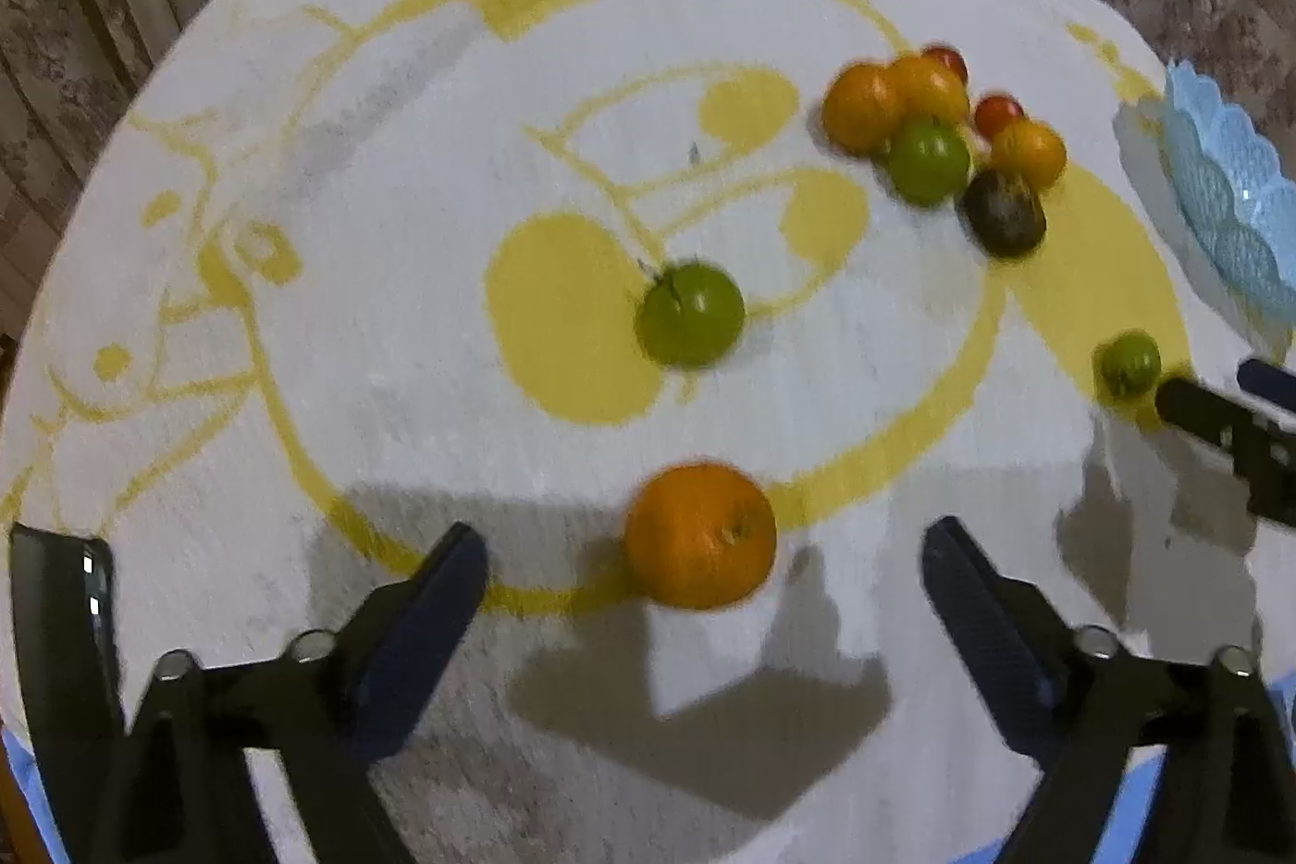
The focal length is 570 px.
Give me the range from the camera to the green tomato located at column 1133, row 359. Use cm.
~18.6 centimetres
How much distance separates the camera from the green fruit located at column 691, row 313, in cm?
~15.8 centimetres
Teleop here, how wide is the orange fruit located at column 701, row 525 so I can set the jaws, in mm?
~39 millimetres
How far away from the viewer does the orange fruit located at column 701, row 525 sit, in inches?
~5.2 inches
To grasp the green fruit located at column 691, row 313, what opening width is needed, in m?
~0.029 metres
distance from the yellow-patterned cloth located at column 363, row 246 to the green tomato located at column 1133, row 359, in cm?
~29.7 centimetres
